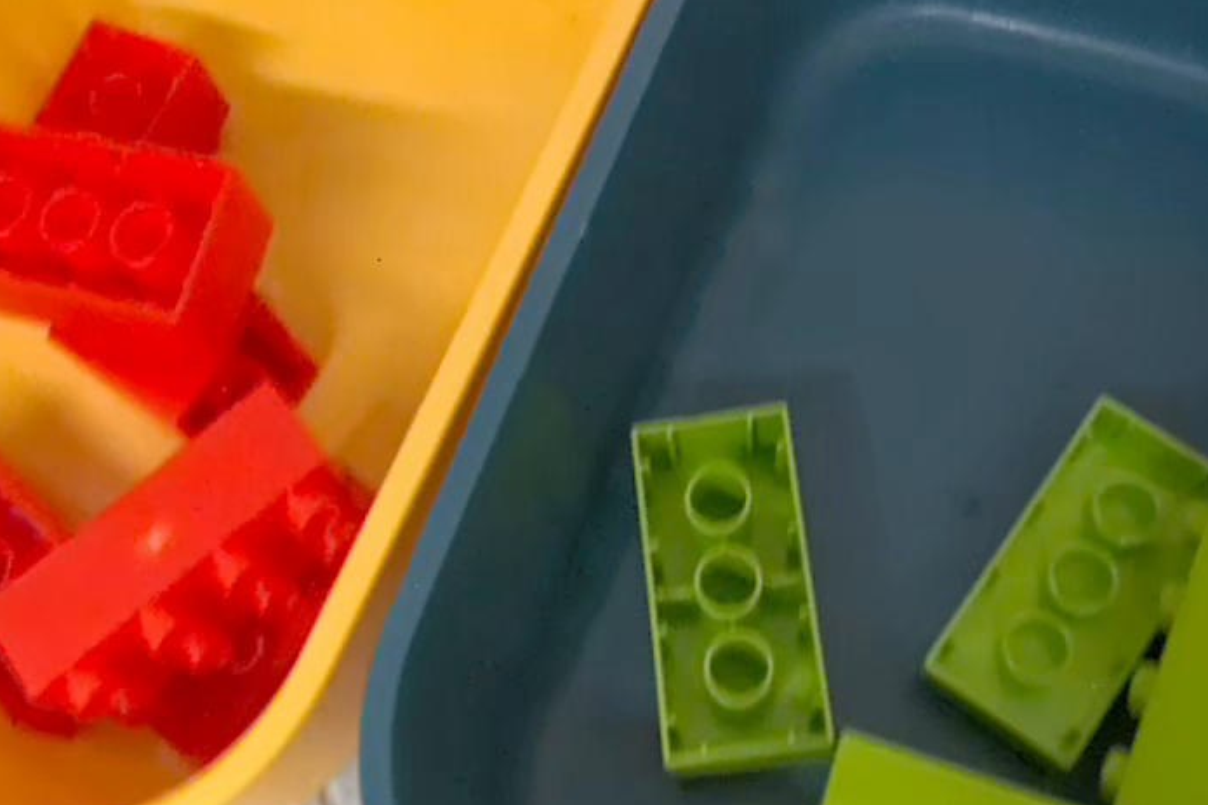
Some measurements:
To reach the dark teal container at 1160,73 from the image centre, should the gripper move towards or away from the image's left edge?
away from
Suppose the left side of the image were blacked out. Would the part of the dark teal container at 1160,73 be hidden?
no
